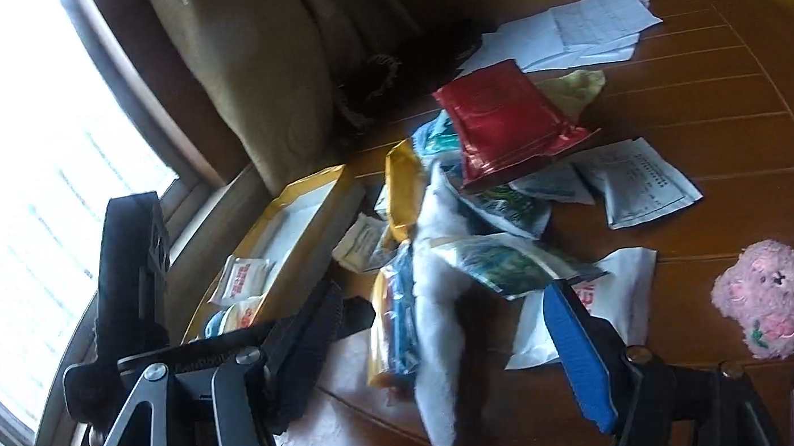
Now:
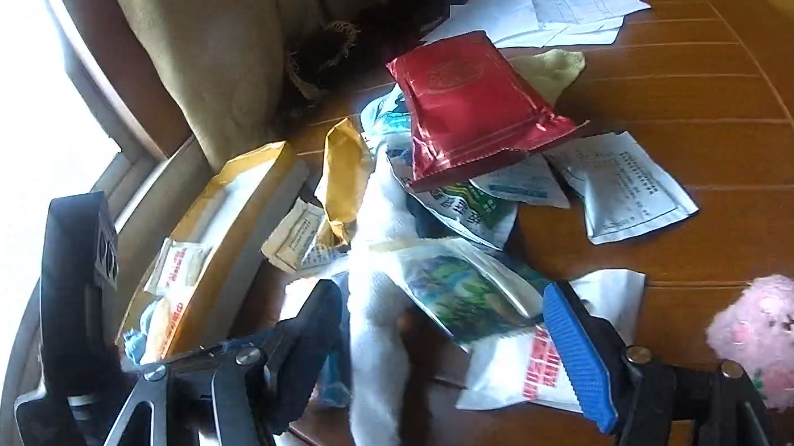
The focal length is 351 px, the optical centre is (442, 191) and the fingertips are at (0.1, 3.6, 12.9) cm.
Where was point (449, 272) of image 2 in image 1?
[497, 253]
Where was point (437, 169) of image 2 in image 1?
[482, 175]
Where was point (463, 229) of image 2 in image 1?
[506, 225]
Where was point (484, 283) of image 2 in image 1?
[525, 260]
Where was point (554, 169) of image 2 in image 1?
[579, 172]
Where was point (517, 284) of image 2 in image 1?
[551, 260]
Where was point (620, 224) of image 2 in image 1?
[636, 213]
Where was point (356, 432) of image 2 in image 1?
[419, 395]
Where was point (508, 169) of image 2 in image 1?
[540, 173]
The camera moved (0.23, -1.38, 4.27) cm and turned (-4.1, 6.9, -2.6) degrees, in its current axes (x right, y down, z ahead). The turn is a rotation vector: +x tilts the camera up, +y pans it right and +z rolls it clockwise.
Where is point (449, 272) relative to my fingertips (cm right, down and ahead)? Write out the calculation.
Match in image 1: (497, 253)
Lens distortion: small
With the camera's turn undone = (497, 253) rotated by (4.1, -6.9, 2.6) degrees = (452, 228)
Disparity in y = 228 - 272 = -44 px
Pixels from centre = 228 - 191 = 37 px
Depth = (focal length × move down - pixels from centre × move ahead) / disparity = (351 × (-1.38) - 37 × 4.27) / (-44) = (-484.38 - 157.99) / (-44) = -642.37 / (-44) = 14.6 cm
Right of the camera = (x - centre x) × depth / focal length = (449 - 442) × 14.6 / 351 = 0.3 cm
Down from the camera = (y - centre y) × depth / focal length = (272 - 191) × 14.6 / 351 = 3.4 cm
Offset = (right, down, depth) - fingertips = (0.3, 3.4, 14.6) - (0.1, 3.6, 12.9) = (0.2, -0.2, 1.7) cm
Would closing now pinch that exact spot? no
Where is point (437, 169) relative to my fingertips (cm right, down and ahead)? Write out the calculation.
Match in image 1: (482, 175)
Lens distortion: small
With the camera's turn undone = (482, 175) rotated by (4.1, -6.9, 2.6) degrees = (441, 151)
Disparity in y = 151 - 169 = -18 px
Pixels from centre = 151 - 191 = -40 px
Depth = (focal length × move down - pixels from centre × move ahead) / disparity = (351 × (-1.38) - (-40) × 4.27) / (-18) = (-484.38 - (-170.8)) / (-18) = -313.58 / (-18) = 17.4 cm
Right of the camera = (x - centre x) × depth / focal length = (437 - 442) × 17.4 / 351 = -0.2 cm
Down from the camera = (y - centre y) × depth / focal length = (169 - 191) × 17.4 / 351 = -1.1 cm
Offset = (right, down, depth) - fingertips = (-0.2, -1.1, 17.4) - (0.1, 3.6, 12.9) = (-0.3, -4.7, 4.5) cm
Would closing now pinch that exact spot? no
